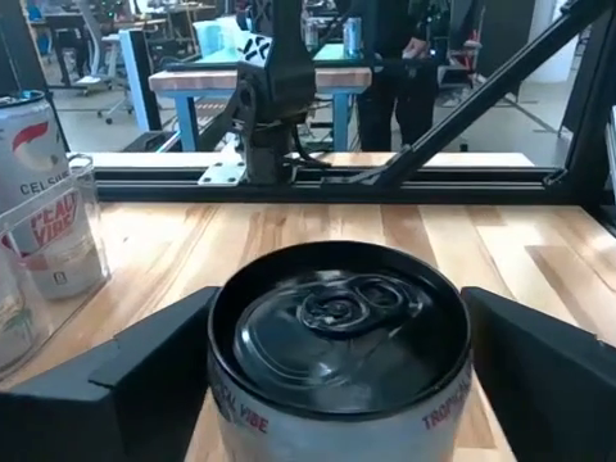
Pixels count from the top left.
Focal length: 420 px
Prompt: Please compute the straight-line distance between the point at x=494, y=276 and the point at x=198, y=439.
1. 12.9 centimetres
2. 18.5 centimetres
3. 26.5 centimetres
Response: 3

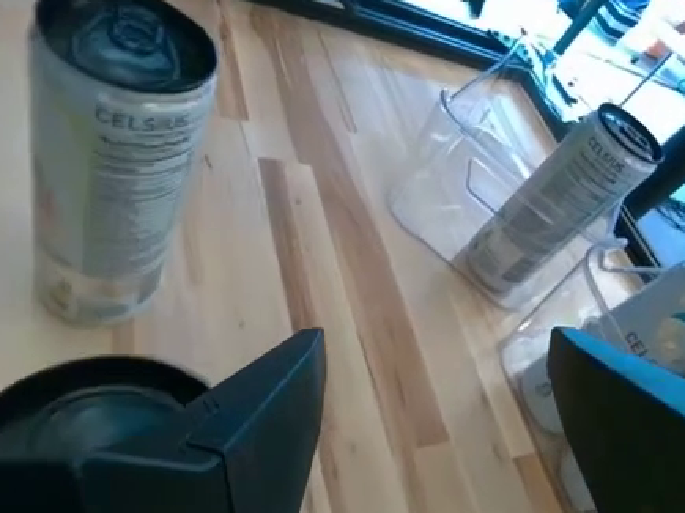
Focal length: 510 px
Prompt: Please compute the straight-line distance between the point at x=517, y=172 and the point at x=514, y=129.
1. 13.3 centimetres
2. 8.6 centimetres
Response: 2

